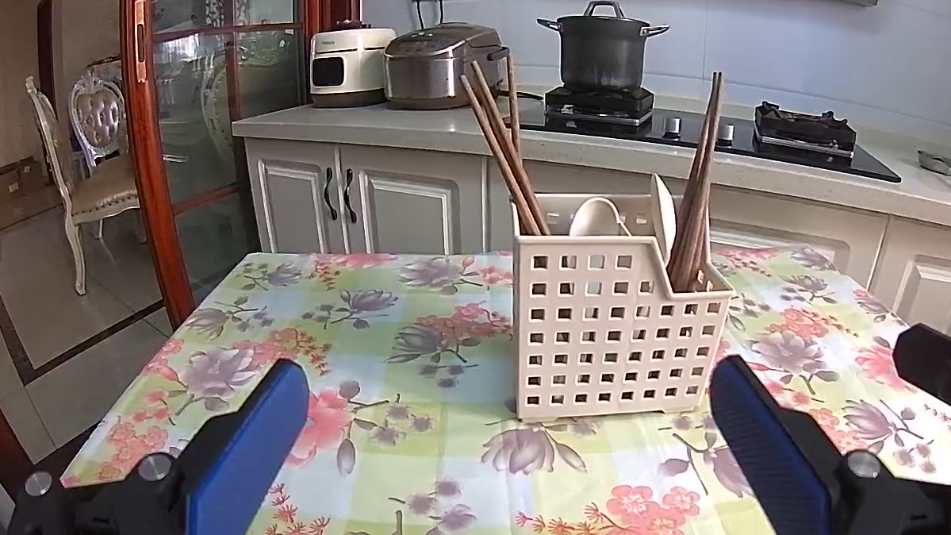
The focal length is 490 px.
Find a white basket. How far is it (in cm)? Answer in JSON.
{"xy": [606, 340], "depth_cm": 31.0}
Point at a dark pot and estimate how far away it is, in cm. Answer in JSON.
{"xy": [601, 49], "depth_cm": 97.8}
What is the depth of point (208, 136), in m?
1.290
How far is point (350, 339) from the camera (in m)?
0.435
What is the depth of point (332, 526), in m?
0.242
